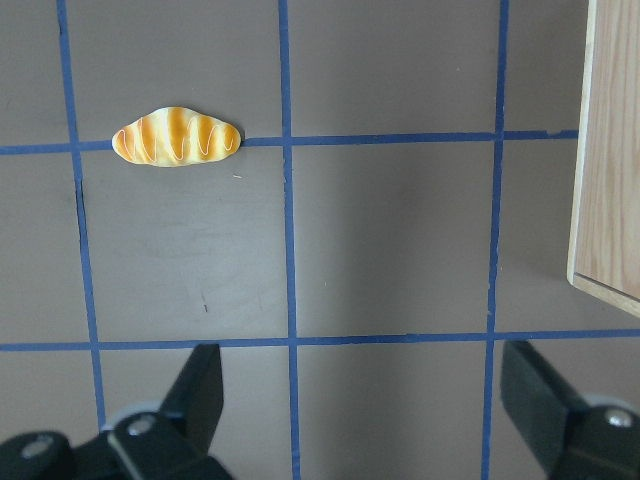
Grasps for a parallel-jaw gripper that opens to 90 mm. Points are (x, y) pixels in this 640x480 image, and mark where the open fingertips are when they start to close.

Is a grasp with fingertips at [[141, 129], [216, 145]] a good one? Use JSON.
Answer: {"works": false, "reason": "too_narrow"}

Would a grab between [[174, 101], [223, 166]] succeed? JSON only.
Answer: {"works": true}

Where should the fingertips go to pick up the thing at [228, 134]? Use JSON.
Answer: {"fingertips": [[172, 98], [185, 174]]}

